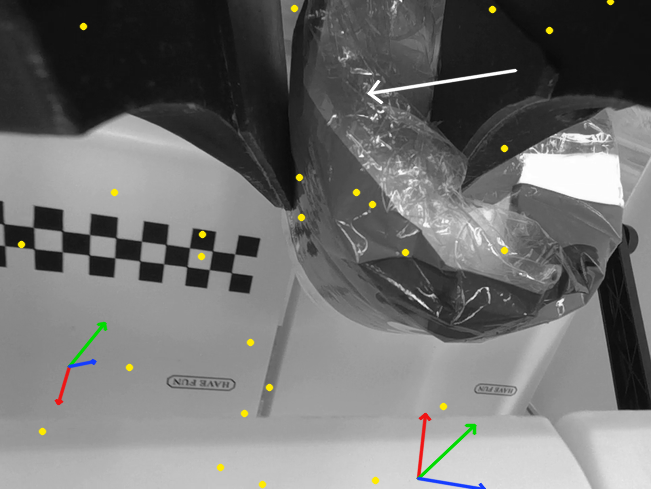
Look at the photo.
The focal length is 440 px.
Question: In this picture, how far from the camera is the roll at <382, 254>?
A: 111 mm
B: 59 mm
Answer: A

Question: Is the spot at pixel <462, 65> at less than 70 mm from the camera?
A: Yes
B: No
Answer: B

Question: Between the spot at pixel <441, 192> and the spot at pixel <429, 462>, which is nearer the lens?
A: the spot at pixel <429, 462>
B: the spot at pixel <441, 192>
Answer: A

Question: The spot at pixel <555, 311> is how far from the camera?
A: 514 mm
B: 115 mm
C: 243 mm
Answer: B

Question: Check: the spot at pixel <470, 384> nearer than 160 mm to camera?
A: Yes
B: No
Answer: B

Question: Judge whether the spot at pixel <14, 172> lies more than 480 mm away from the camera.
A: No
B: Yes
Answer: A

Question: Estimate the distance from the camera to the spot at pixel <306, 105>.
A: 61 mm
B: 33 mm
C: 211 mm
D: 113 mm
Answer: D

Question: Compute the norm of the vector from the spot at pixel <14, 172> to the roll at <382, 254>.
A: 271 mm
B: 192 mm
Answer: B

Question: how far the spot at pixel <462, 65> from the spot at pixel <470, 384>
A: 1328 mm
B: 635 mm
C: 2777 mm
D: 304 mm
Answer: D

